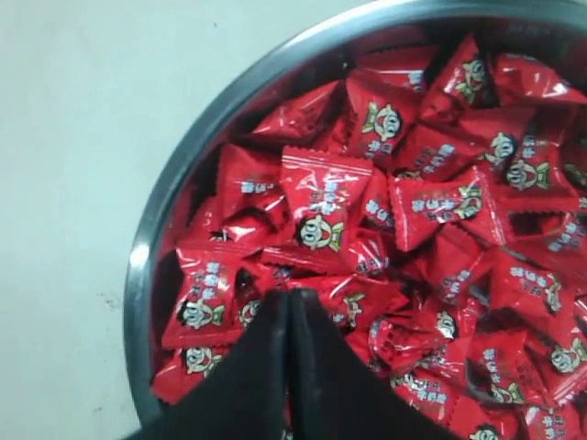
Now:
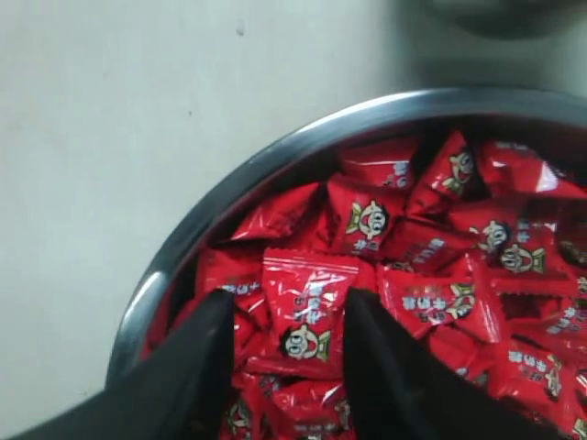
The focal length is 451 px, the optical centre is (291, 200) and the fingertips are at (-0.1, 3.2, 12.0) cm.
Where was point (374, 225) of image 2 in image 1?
[388, 128]
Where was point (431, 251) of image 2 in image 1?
[441, 158]
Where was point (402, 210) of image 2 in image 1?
[415, 117]
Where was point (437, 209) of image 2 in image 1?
[449, 116]
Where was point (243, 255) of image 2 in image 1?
[263, 158]
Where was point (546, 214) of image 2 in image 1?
[551, 128]
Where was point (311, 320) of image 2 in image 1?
[325, 211]
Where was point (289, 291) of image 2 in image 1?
[306, 186]
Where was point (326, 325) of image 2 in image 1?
[339, 217]
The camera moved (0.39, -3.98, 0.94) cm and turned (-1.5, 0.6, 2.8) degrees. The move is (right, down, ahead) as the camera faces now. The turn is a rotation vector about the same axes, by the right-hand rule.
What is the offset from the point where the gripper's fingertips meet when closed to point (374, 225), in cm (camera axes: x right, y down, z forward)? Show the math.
Match in image 1: (388, 128)
Lens distortion: small
Without the rotation = (388, 128) rotated by (1.5, -0.6, -2.8) degrees = (380, 111)
Parallax in y = 111 - 225 = -114 px
Pixels from centre = 111 - 200 = -89 px
Depth = (focal length * move down - pixels from centre * move ahead) / parallax = (451 * (-3.98) - (-89) * 0.94) / (-114) = (-1794.98 - (-83.66)) / (-114) = -1711.32 / (-114) = 15.0 cm
Right of the camera = (x - centre x) * depth / focal length = (374 - 291) * 15.0 / 451 = 2.8 cm
Down from the camera = (y - centre y) * depth / focal length = (225 - 200) * 15.0 / 451 = 0.8 cm
Offset = (right, down, depth) - fingertips = (2.8, 0.8, 15.0) - (-0.1, 3.2, 12.0) = (2.9, -2.4, 3.0) cm
Is that point where the fingertips would close? no
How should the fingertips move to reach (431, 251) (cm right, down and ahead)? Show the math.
Match in image 1: (441, 158)
Lens distortion: small
Without the rotation = (441, 158) rotated by (1.5, -0.6, -2.8) degrees = (434, 139)
Parallax in y = 139 - 251 = -112 px
Pixels from centre = 139 - 200 = -61 px
Depth = (focal length * move down - pixels from centre * move ahead) / parallax = (451 * (-3.98) - (-61) * 0.94) / (-112) = (-1794.98 - (-57.34)) / (-112) = -1737.64 / (-112) = 15.5 cm
Right of the camera = (x - centre x) * depth / focal length = (431 - 291) * 15.5 / 451 = 4.8 cm
Down from the camera = (y - centre y) * depth / focal length = (251 - 200) * 15.5 / 451 = 1.8 cm
Offset = (right, down, depth) - fingertips = (4.8, 1.8, 15.5) - (-0.1, 3.2, 12.0) = (4.9, -1.4, 3.5) cm
Is that point where the fingertips would close? no
